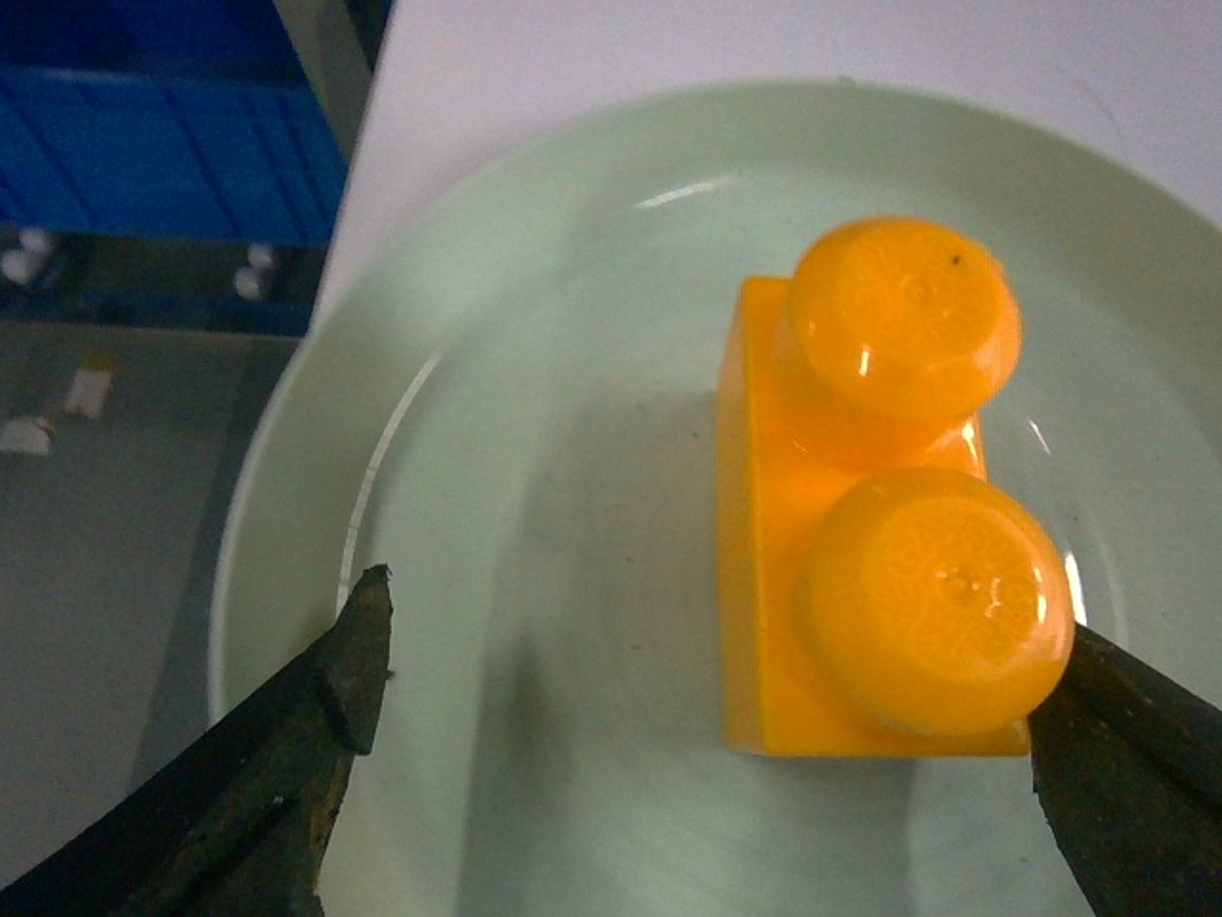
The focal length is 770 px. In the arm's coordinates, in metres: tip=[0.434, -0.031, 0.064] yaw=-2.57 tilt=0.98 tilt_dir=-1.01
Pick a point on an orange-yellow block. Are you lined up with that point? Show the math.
Orange-yellow block: pixel (905, 625)
Spot straight below the gripper: (681, 686)
Offset right in the image ≈ 0.018 m
Offset up in the image ≈ -0.005 m (as if seen from straight overhead; perspective puts the point's pixel above the landing spot)
Image right, in the arm's axes = (cos(yaw), sin(yaw)) = (cos(-2.57), sin(-2.57)) = (-0.841, -0.541)
Image up, in the arm's axes = (-sin(yaw), cos(yaw)) = (0.541, -0.841)
Move = offset right * image right + offset up * image up = 0.018 * (-0.841, -0.541) + (-0.005) * (0.541, -0.841) = (-0.018, -0.006) m
New position = tip + move = (0.434, -0.031) + (-0.018, -0.006) = (0.416, -0.037) m
Distance to move = sqrt((-0.018)^2 + (-0.006)^2) = 0.019 m
Lined up (within 0.02 m)? 0.019 < 0.02, so yes
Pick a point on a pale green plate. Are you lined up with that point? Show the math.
Pale green plate: pixel (489, 428)
Spot straight below the gripper: (681, 686)
Offset right in the image ≈ -0.032 m
Offset up in the image ≈ 0.046 m
Image right, in the arm's axes = (cos(yaw), sin(yaw)) = (cos(-2.57), sin(-2.57)) = (-0.841, -0.541)
Image up, in the arm's axes = (-sin(yaw), cos(yaw)) = (0.541, -0.841)
Move = offset right * image right + offset up * image up = -0.032 * (-0.841, -0.541) + 0.046 * (0.541, -0.841) = (0.052, -0.021) m
New position = tip + move = (0.434, -0.031) + (0.052, -0.021) = (0.486, -0.052) m
Distance to move = sqrt(0.052^2 + (-0.021)^2) = 0.056 m
Lined up (within 0.02 m)? 0.056 >= 0.02, so no
